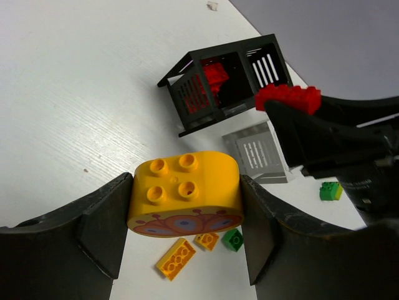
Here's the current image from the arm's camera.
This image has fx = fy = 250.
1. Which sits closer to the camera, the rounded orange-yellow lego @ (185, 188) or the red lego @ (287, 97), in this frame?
The rounded orange-yellow lego
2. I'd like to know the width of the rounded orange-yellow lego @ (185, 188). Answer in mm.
Approximately 56 mm
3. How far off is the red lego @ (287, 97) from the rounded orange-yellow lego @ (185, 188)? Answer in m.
Approximately 0.20 m
